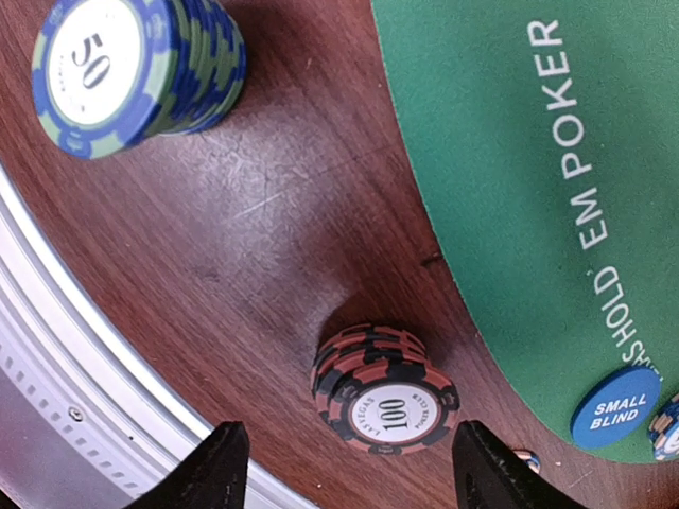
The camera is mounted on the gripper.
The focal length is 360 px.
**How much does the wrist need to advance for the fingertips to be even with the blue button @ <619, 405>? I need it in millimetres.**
Estimated 16 millimetres.

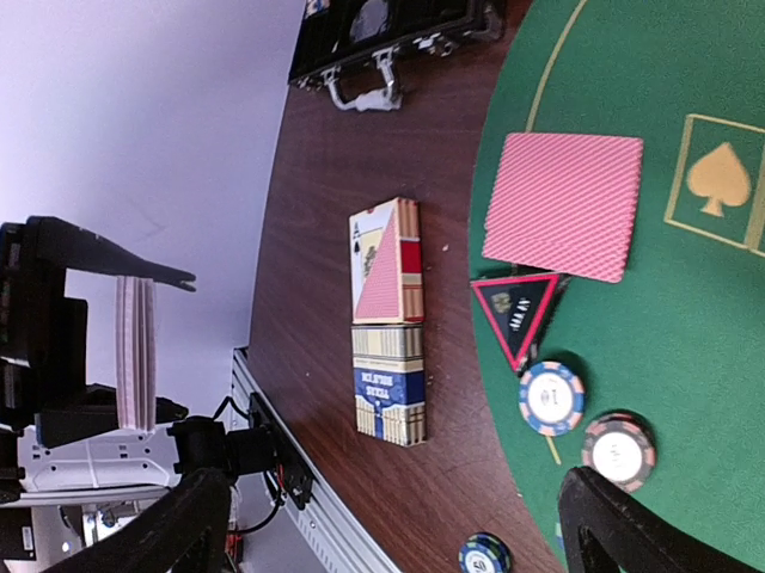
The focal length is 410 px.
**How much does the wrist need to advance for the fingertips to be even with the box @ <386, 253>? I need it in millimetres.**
Estimated 223 millimetres.

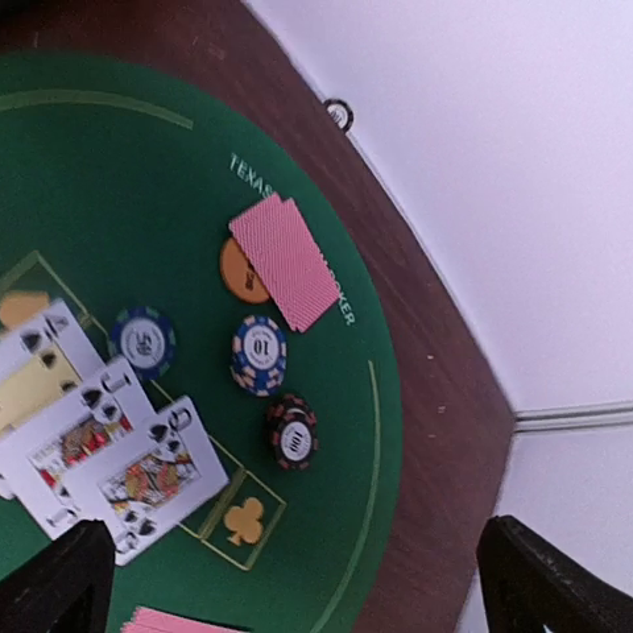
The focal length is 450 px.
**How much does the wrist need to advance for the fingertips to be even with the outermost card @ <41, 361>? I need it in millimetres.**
Estimated 111 millimetres.

